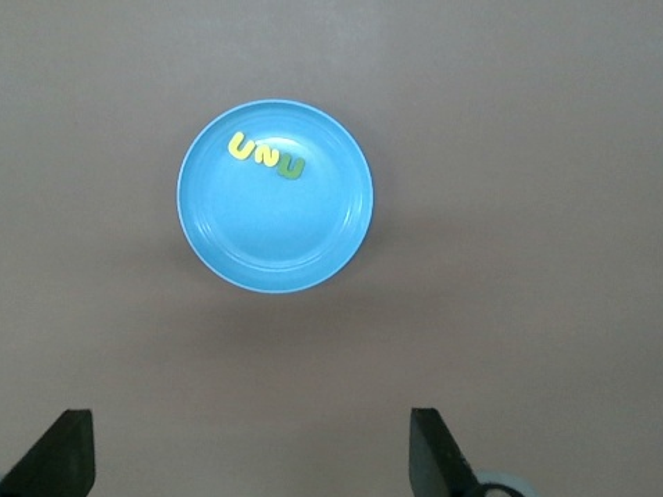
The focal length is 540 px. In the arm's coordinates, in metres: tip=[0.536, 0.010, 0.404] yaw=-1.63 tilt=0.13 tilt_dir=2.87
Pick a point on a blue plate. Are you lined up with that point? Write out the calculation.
Blue plate: pixel (255, 239)
Spot straight below the gripper: (287, 195)
Error right in the image ≈ -0.034 m
Error up in the image ≈ -0.046 m
Image right, in the arm's axes = (cos(yaw), sin(yaw)) = (cos(-1.63), sin(-1.63)) = (-0.059, -0.998)
Image up, in the arm's axes = (-sin(yaw), cos(yaw)) = (0.998, -0.059)
Move = error right × image right + error up × image up = -0.034 × (-0.059, -0.998) + (-0.046) × (0.998, -0.059) = (-0.044, 0.037) m
Target = tip + move = (0.536, 0.010) + (-0.044, 0.037) = (0.492, 0.047) m
Length of the move = √((-0.044)² + 0.037²) = 0.057 m
Lined up (within 0.02 m)? 0.057 ≥ 0.02, so no
